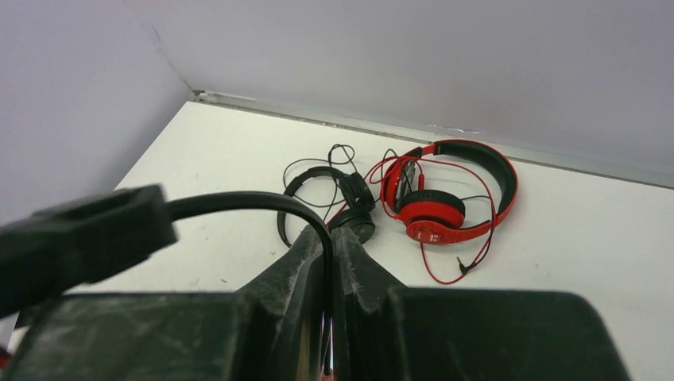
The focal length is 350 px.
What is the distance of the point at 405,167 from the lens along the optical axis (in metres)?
0.501

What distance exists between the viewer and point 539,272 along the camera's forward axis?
45.6 centimetres

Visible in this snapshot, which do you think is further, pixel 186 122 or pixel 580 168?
pixel 186 122

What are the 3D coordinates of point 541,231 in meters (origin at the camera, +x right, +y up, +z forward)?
(0.293, -0.059, 0.484)

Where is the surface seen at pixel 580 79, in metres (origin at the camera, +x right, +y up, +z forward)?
(0.313, 0.140, 0.433)

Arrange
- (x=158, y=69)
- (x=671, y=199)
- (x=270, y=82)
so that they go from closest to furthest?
1. (x=671, y=199)
2. (x=270, y=82)
3. (x=158, y=69)

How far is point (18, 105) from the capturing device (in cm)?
61.1

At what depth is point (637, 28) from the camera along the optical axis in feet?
1.186

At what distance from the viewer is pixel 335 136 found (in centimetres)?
68.6

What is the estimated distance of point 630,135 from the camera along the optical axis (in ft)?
1.530

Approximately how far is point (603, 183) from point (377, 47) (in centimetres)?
39.1

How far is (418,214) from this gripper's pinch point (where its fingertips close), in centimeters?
33.5

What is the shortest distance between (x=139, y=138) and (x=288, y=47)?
0.457 meters

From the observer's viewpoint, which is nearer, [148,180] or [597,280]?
[597,280]

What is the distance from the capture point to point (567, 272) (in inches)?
17.61

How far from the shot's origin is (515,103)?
1.663 ft

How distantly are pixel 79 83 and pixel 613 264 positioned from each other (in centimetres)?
95.7

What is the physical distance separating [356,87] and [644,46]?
0.395 meters

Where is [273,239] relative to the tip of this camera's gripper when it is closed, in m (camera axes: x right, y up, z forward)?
(-0.100, -0.066, 0.440)

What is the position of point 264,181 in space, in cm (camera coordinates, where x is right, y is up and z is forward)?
(-13.5, 1.6, 66.7)

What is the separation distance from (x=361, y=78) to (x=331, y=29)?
0.101 meters

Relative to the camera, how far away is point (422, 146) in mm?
617

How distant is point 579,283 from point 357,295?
48.7cm

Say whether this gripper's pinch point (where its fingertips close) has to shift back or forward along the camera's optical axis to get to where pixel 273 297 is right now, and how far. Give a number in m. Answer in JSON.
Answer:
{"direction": "back", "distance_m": 0.076}

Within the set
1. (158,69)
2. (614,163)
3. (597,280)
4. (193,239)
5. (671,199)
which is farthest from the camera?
(158,69)

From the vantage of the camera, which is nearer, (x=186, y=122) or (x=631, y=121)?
(x=631, y=121)

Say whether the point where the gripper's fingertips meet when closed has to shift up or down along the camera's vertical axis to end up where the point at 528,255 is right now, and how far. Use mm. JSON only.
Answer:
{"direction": "down", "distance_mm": 73}
